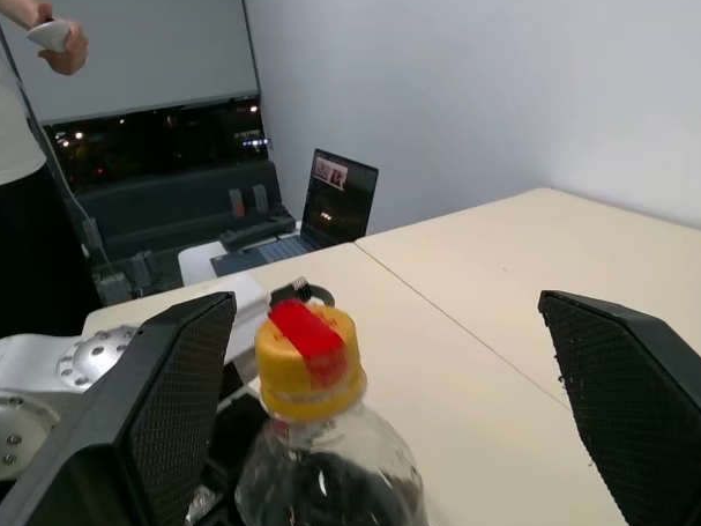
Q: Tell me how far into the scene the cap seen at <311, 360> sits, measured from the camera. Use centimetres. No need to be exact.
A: Estimated at 11 cm.
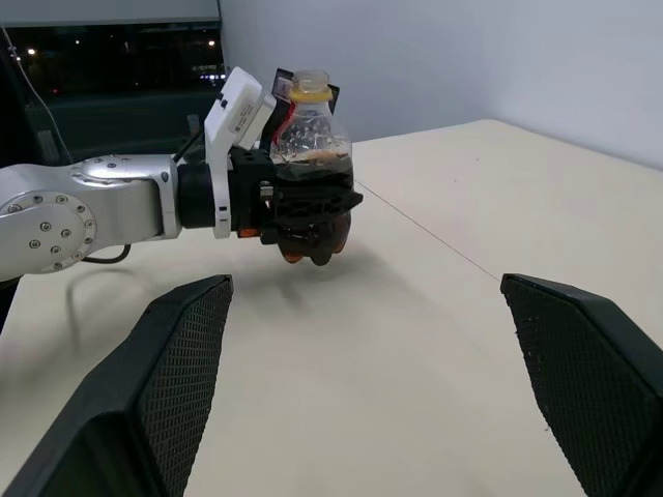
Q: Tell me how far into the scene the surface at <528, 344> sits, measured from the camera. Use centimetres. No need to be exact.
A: Estimated at 9 cm.
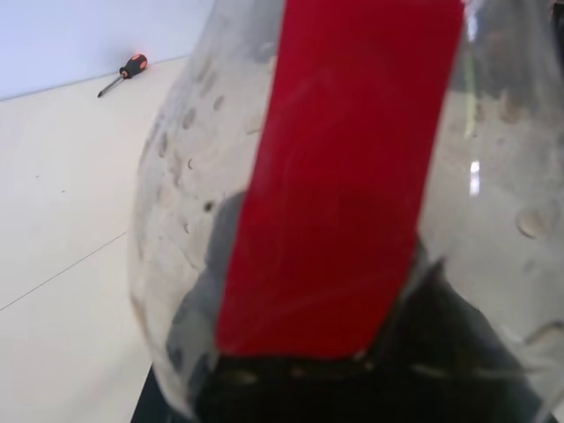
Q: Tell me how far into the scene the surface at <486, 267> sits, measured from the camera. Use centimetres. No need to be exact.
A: Estimated at 15 cm.
